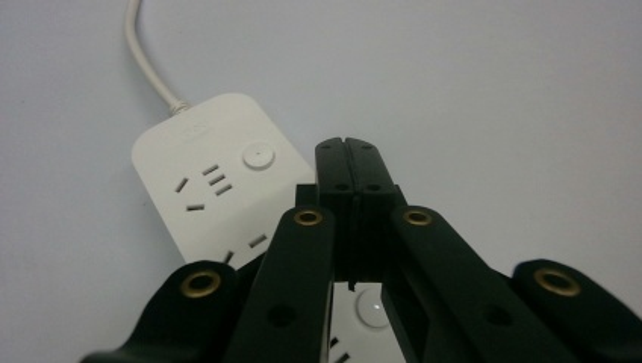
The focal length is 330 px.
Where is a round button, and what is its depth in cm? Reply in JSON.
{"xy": [258, 156], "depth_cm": 15.5}
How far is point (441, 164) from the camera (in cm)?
19.4
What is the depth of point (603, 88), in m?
0.227
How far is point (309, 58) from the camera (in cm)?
23.7
